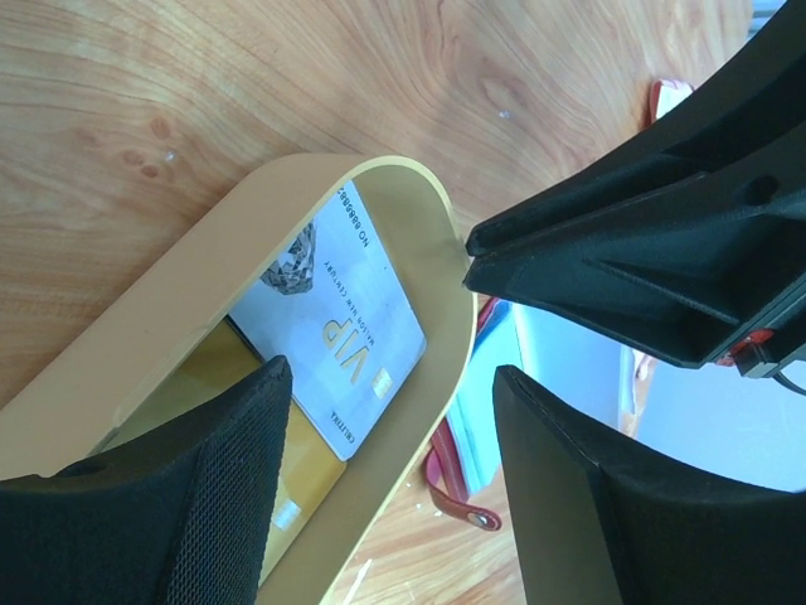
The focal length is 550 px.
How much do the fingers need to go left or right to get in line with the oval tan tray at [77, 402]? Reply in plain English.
0.063 metres to the left.

